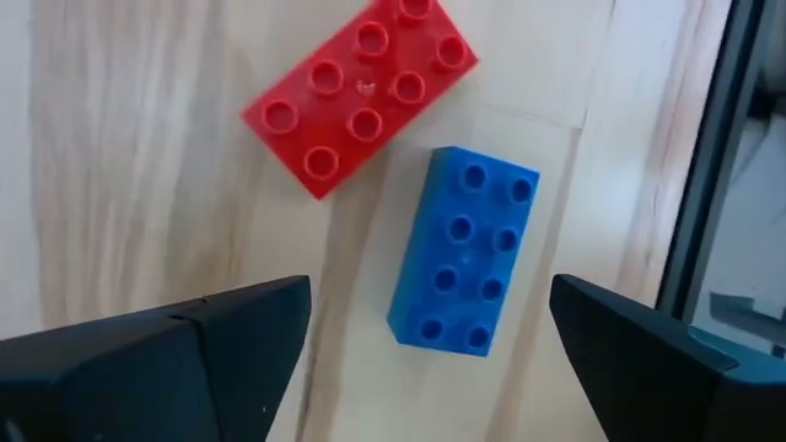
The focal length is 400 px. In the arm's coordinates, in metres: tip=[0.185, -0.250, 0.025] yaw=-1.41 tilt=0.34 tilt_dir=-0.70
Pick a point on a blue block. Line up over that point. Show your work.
Blue block: at (464, 251)
Spot straight below the gripper: (412, 276)
Error right in the picture ≈ 0.017 m
Error up in the picture ≈ 0.007 m
Picture right, in the arm's axes = (cos(yaw), sin(yaw)) = (cos(-1.41), sin(-1.41)) = (0.160, -0.987)
Picture up, in the arm's axes = (-sin(yaw), cos(yaw)) = (0.987, 0.160)
Move = error right × picture right + error up × picture up = 0.017 × (0.160, -0.987) + 0.007 × (0.987, 0.160) = (0.010, -0.016) m
New position = tip + move = (0.185, -0.250) + (0.010, -0.016) = (0.195, -0.266) m
Distance to move = √(0.010² + (-0.016)²) = 0.019 m
Lined up already (within 0.02 m)? 0.019 < 0.02, so yes
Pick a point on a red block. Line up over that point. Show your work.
Red block: at (360, 91)
Spot straight below the gripper: (412, 276)
Error right in the picture ≈ -0.016 m
Error up in the picture ≈ 0.056 m
Picture right, in the arm's axes = (cos(yaw), sin(yaw)) = (cos(-1.41), sin(-1.41)) = (0.160, -0.987)
Picture up, in the arm's axes = (-sin(yaw), cos(yaw)) = (0.987, 0.160)
Move = error right × picture right + error up × picture up = -0.016 × (0.160, -0.987) + 0.056 × (0.987, 0.160) = (0.053, 0.025) m
New position = tip + move = (0.185, -0.250) + (0.053, 0.025) = (0.238, -0.225) m
Distance to move = √(0.053² + 0.025²) = 0.059 m
Lined up already (within 0.02 m)? 0.059 ≥ 0.02, so no
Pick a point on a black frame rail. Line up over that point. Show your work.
Black frame rail: at (725, 184)
Spot straight below the gripper: (412, 276)
Error right in the picture ≈ 0.150 m
Error up in the picture ≈ 0.027 m
Picture right, in the arm's axes = (cos(yaw), sin(yaw)) = (cos(-1.41), sin(-1.41)) = (0.160, -0.987)
Picture up, in the arm's axes = (-sin(yaw), cos(yaw)) = (0.987, 0.160)
Move = error right × picture right + error up × picture up = 0.150 × (0.160, -0.987) + 0.027 × (0.987, 0.160) = (0.051, -0.144) m
New position = tip + move = (0.185, -0.250) + (0.051, -0.144) = (0.236, -0.394) m
Distance to move = √(0.051² + (-0.144)²) = 0.153 m
Lined up already (within 0.02 m)? 0.153 ≥ 0.02, so no
